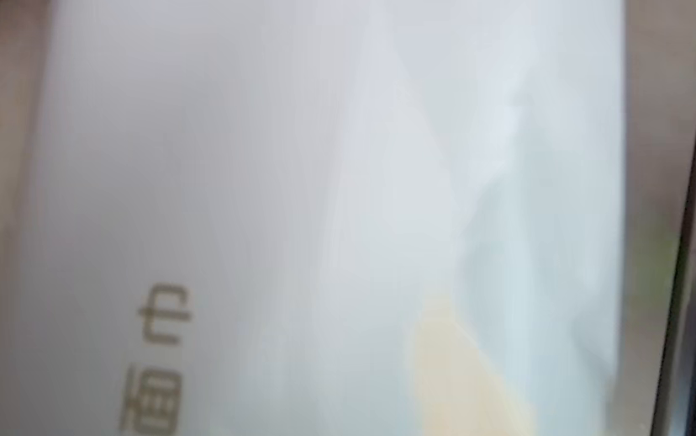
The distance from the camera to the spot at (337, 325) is 65 mm.
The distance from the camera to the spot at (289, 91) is 70 mm.
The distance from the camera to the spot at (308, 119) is 69 mm.
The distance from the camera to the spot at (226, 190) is 67 mm.
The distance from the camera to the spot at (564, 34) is 76 mm.
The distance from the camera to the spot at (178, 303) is 65 mm.
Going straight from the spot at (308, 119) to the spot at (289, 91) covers 4 mm.
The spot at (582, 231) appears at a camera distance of 72 mm.
